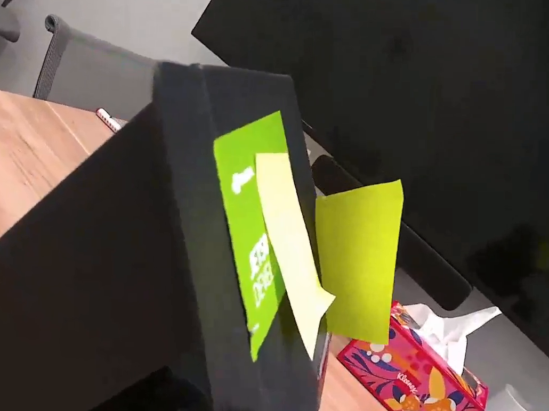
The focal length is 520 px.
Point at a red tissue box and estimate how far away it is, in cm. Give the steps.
Pixel: (408, 378)
Endpoints: (386, 406), (437, 354)
Size in pixels = sqrt((437 - 386)**2 + (406 - 354)**2) = 73 px
Real size ~ 12.2 cm
Depth = focal length * real size / size in pixels = 520 * 12.2 / 73 = 86.9 cm
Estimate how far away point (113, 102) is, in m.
1.204
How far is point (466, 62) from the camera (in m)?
1.038
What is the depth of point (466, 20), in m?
1.030
